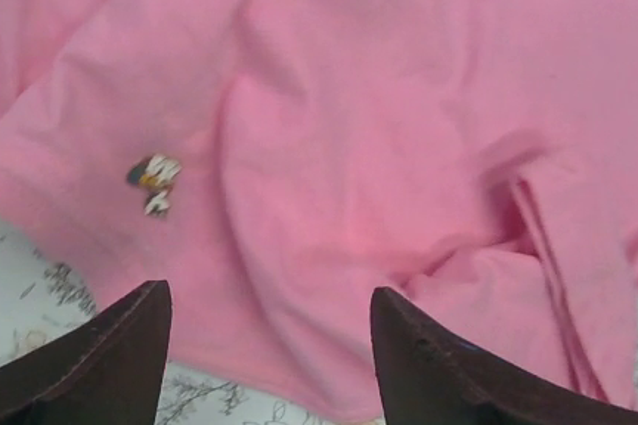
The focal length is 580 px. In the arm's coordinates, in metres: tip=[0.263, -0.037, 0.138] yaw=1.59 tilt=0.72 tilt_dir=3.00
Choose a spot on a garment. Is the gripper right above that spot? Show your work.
Garment: pixel (464, 89)
Where the gripper would land: (240, 233)
Error right in the image ≈ 0.104 m
Error up in the image ≈ 0.060 m
Image right, in the arm's axes = (cos(yaw), sin(yaw)) = (cos(1.59), sin(1.59)) = (-0.019, 1.000)
Image up, in the arm's axes = (-sin(yaw), cos(yaw)) = (-1.000, -0.019)
Move = error right * image right + error up * image up = 0.104 * (-0.019, 1.000) + 0.060 * (-1.000, -0.019) = (-0.062, 0.103) m
Target = tip + move = (0.263, -0.037) + (-0.062, 0.103) = (0.201, 0.066) m
Length of the move = sqrt((-0.062)^2 + 0.103^2) = 0.120 m
Lined up (within 0.02 m)? 0.120 >= 0.02, so no
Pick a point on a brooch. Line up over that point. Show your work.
Brooch: pixel (155, 173)
Where the gripper would land: (240, 233)
Error right in the image ≈ -0.034 m
Error up in the image ≈ 0.024 m
Image right, in the arm's axes = (cos(yaw), sin(yaw)) = (cos(1.59), sin(1.59)) = (-0.019, 1.000)
Image up, in the arm's axes = (-sin(yaw), cos(yaw)) = (-1.000, -0.019)
Move = error right * image right + error up * image up = -0.034 * (-0.019, 1.000) + 0.024 * (-1.000, -0.019) = (-0.023, -0.034) m
Target = tip + move = (0.263, -0.037) + (-0.023, -0.034) = (0.240, -0.071) m
Length of the move = sqrt((-0.023)^2 + (-0.034)^2) = 0.041 m
Lined up to begin with (within 0.02 m)? 0.041 >= 0.02, so no
